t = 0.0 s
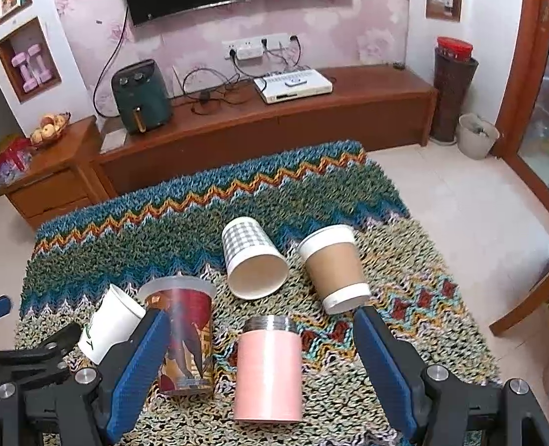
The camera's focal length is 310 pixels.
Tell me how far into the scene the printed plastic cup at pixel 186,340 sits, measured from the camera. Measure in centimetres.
27.0
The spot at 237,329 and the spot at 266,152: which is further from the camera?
spot at 266,152
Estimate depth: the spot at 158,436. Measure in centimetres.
25.8
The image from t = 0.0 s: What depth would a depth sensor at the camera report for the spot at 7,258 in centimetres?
132.6
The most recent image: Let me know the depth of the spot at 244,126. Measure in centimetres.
125.6
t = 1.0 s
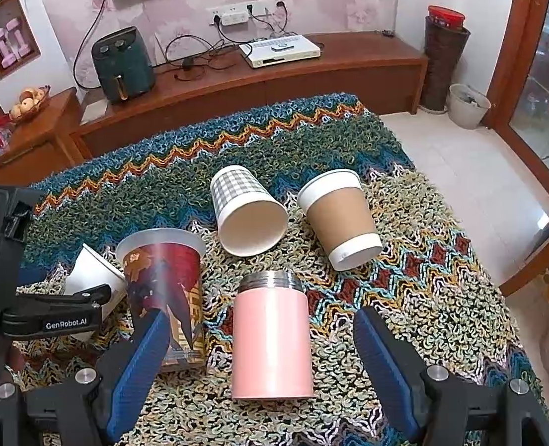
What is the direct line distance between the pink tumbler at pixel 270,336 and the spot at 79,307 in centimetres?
14.5
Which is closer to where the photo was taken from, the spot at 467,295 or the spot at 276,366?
spot at 276,366
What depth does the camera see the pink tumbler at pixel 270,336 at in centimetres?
21.6
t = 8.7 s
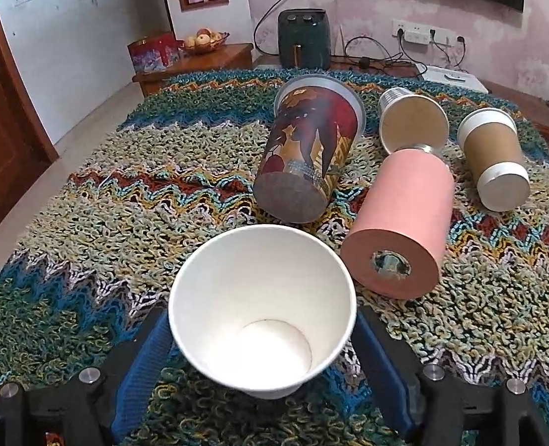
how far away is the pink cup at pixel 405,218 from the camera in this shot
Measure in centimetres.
16.1
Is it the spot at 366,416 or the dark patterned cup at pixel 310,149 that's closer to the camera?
spot at 366,416
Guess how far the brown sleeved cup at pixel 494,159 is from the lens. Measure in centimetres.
21.3
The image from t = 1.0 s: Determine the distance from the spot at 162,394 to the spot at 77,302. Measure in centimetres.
12.0
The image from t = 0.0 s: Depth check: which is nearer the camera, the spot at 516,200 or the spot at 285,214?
spot at 285,214
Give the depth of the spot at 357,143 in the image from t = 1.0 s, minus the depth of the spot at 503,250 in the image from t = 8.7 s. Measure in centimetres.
21.2
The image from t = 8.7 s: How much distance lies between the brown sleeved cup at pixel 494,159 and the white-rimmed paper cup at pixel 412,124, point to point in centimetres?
8.6
